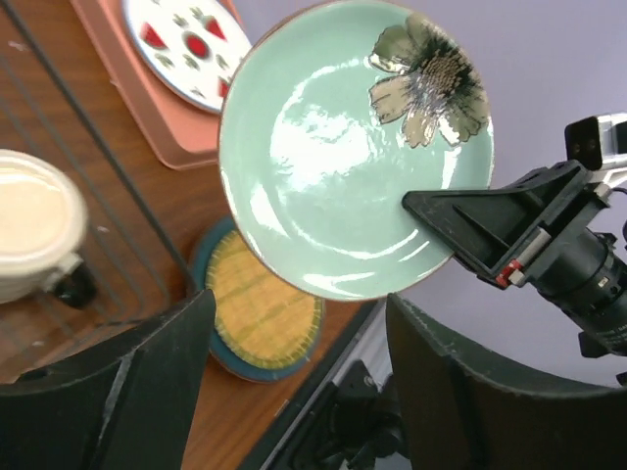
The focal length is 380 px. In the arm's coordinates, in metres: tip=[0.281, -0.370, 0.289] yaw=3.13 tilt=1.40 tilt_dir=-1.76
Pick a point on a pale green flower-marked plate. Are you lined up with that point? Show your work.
Pale green flower-marked plate: pixel (356, 107)
Spot straight below the gripper: (71, 374)
Gap right in the image ≈ 0.060 m
Gap up in the image ≈ 0.157 m
Image right, in the arm's axes = (cos(yaw), sin(yaw)) = (cos(3.13), sin(3.13)) = (-1.000, 0.012)
Image up, in the arm's axes = (-sin(yaw), cos(yaw)) = (-0.012, -1.000)
Move = gap right * image right + gap up * image up = 0.060 * (-1.000, 0.012) + 0.157 * (-0.012, -1.000) = (-0.062, -0.156) m
Target = tip + move = (0.281, -0.370) + (-0.062, -0.156) = (0.219, -0.526) m
Length of the move = sqrt((-0.062)^2 + (-0.156)^2) = 0.168 m
Lined up (within 0.02 m)? 0.168 >= 0.02, so no
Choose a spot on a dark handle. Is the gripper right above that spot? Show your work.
Dark handle: pixel (74, 289)
Spot straight below the gripper: (71, 374)
Gap right in the image ≈ -0.031 m
Gap up in the image ≈ 0.050 m
Image right, in the arm's axes = (cos(yaw), sin(yaw)) = (cos(3.13), sin(3.13)) = (-1.000, 0.012)
Image up, in the arm's axes = (-sin(yaw), cos(yaw)) = (-0.012, -1.000)
Move = gap right * image right + gap up * image up = -0.031 * (-1.000, 0.012) + 0.050 * (-0.012, -1.000) = (0.030, -0.050) m
Target = tip + move = (0.281, -0.370) + (0.030, -0.050) = (0.311, -0.420) m
Length of the move = sqrt(0.030^2 + (-0.050)^2) = 0.058 m
Lined up (within 0.02 m)? 0.058 >= 0.02, so no
